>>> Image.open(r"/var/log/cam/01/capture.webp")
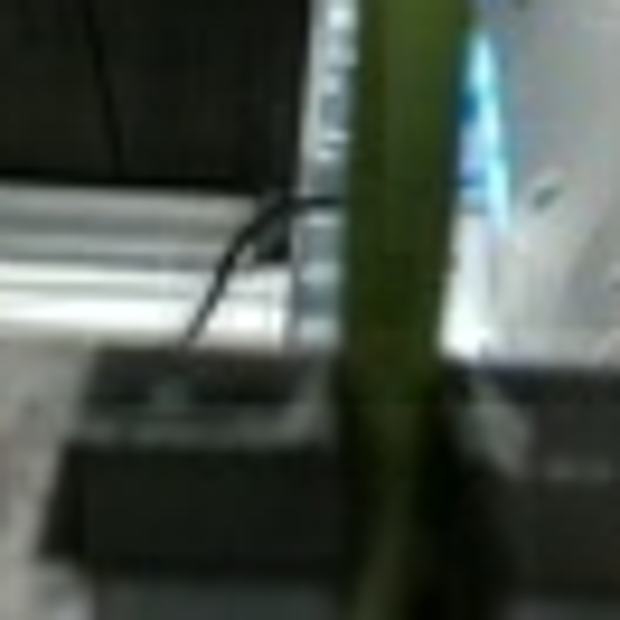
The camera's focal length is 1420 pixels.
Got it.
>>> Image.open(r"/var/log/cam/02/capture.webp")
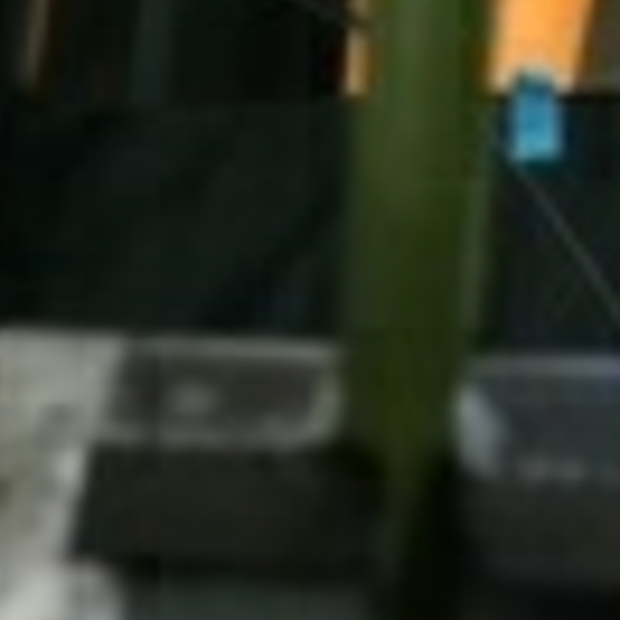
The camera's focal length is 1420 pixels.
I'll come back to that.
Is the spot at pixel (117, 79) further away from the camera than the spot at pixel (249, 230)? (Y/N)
Y
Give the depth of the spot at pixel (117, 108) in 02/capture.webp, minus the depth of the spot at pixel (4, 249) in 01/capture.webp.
569 mm
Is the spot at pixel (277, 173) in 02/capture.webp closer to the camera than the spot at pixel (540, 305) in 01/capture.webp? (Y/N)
N
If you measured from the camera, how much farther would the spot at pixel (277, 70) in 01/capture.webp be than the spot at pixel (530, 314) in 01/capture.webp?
655 mm
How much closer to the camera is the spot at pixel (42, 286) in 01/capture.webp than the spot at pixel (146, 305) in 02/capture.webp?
530 mm
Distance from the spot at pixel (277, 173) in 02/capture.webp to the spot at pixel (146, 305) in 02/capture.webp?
150 mm
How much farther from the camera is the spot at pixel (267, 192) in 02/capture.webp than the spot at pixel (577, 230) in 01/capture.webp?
744 mm
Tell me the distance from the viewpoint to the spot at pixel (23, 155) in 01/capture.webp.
1277 mm
